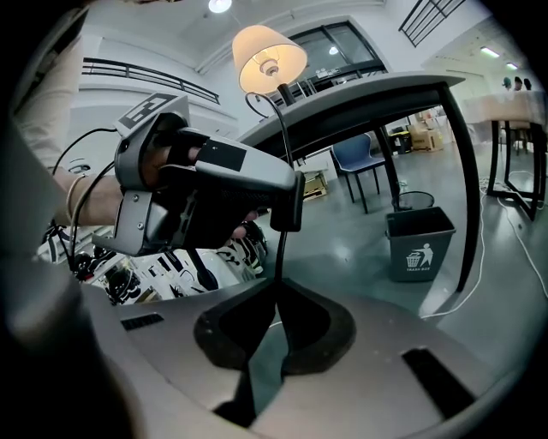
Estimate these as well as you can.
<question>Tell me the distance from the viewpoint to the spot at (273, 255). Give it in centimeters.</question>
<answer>117.7cm.</answer>
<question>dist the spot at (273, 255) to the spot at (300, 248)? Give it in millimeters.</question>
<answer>265mm.</answer>
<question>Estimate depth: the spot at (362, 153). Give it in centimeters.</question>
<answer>117.4cm.</answer>
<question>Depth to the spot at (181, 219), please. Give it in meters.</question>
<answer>0.112m.</answer>
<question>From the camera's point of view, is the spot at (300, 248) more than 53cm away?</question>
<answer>Yes.</answer>
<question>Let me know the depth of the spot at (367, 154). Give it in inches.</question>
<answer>45.8in.</answer>
